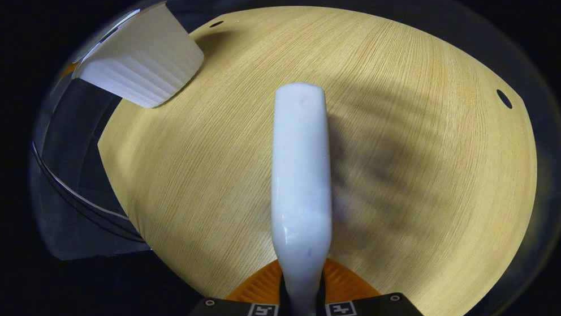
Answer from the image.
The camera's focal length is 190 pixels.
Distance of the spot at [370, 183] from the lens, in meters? 0.150 meters, roughly.
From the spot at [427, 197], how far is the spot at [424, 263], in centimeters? It comes to 7.9 centimeters.
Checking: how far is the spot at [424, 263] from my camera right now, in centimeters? I'd say 10.8 centimeters.
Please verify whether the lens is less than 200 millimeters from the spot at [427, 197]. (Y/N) Y
